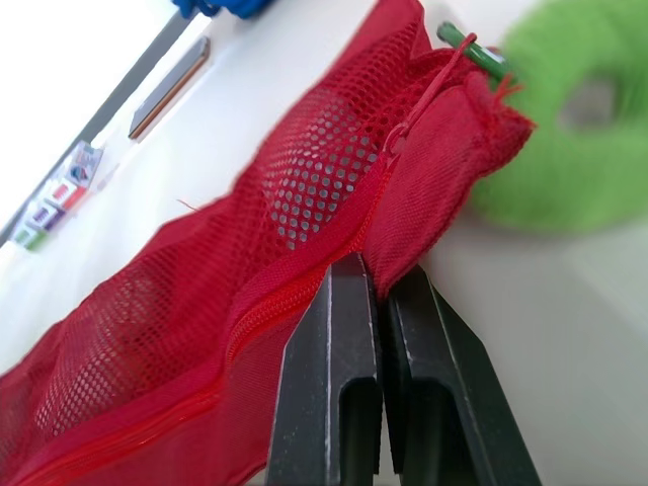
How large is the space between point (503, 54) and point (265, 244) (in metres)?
0.09

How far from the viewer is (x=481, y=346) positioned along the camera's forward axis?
0.205ft

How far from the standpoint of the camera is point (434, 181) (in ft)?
0.22

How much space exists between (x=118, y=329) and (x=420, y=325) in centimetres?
16.4

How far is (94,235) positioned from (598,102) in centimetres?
47.1

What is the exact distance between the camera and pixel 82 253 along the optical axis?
1.433ft

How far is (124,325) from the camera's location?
0.18 meters

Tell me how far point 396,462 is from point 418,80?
11.2 cm

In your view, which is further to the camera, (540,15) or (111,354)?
(111,354)

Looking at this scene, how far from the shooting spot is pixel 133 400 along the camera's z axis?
6.44 inches

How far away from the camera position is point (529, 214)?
0.09 meters

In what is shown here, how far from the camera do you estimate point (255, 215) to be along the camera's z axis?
15.0 cm

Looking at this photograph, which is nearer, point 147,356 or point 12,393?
point 147,356

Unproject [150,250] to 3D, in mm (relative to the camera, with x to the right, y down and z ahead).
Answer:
(-91, 6, 202)

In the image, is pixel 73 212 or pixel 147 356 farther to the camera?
pixel 73 212

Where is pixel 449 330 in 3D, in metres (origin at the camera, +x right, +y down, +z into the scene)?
(0.020, 0.015, 0.064)

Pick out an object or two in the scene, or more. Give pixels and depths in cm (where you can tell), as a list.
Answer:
- green ring [567, 132]
- zipper [304, 284]: 11.3 cm

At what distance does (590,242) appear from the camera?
0.09 m
